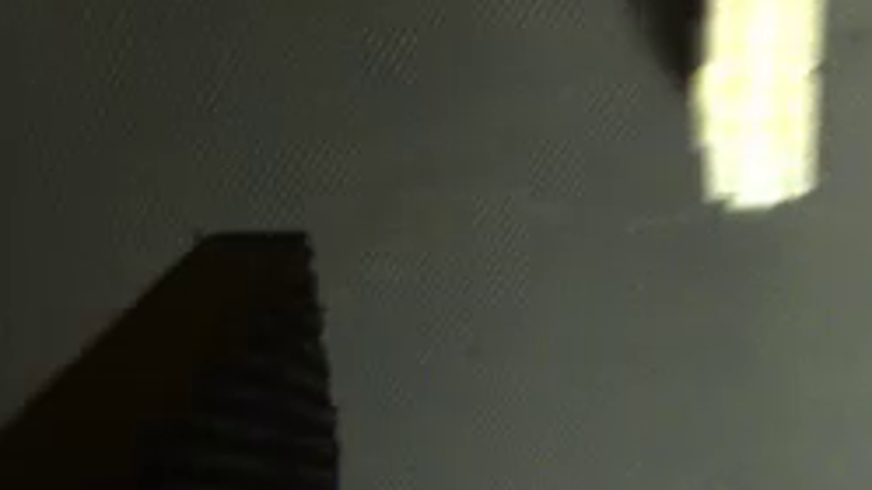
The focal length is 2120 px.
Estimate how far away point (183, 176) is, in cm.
25.5
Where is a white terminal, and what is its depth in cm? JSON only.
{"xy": [761, 47], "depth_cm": 24.1}
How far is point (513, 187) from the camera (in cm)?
25.8
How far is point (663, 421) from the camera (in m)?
0.272
